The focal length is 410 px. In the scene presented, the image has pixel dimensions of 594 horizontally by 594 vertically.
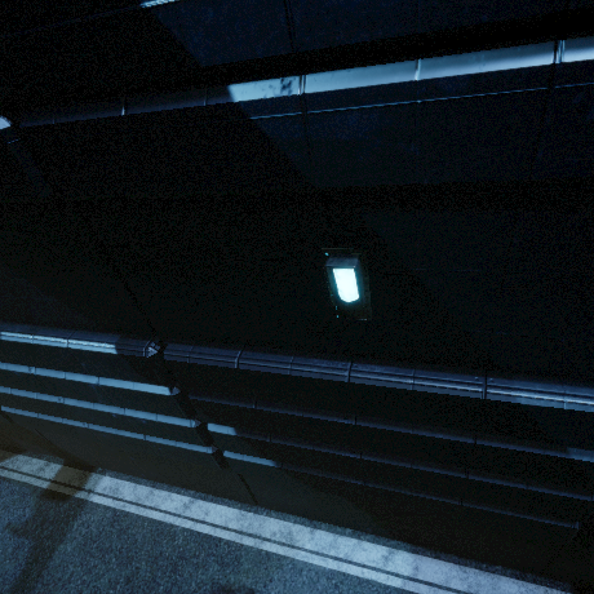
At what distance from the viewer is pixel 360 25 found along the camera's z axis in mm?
2577

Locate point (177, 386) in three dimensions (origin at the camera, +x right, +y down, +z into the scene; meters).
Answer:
(-1.93, 1.47, 6.55)

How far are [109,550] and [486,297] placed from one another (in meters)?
10.5

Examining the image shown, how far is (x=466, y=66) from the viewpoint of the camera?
8.47 ft

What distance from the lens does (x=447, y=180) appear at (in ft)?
9.90

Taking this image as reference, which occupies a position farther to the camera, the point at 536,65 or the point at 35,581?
the point at 35,581

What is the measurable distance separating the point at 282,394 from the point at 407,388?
172 centimetres

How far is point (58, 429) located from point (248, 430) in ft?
17.9

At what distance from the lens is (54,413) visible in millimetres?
8674

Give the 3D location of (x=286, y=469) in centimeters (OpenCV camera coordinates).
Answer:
(-20, 312, 718)

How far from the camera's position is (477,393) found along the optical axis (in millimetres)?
4454

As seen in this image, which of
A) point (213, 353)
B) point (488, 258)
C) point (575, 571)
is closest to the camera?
point (488, 258)

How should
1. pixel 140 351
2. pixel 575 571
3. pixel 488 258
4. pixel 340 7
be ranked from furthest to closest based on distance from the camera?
pixel 575 571 → pixel 140 351 → pixel 488 258 → pixel 340 7

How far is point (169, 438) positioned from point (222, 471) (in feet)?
5.60

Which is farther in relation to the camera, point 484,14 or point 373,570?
point 373,570

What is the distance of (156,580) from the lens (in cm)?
883

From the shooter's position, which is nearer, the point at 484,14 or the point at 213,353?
the point at 484,14

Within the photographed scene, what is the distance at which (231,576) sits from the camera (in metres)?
8.63

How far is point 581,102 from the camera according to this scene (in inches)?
98.7

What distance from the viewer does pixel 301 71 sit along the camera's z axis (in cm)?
301

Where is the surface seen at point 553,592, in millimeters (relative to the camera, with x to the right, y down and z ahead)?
(4878, 5637, 7476)

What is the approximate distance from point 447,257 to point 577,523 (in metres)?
4.91

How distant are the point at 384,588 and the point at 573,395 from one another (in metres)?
6.32
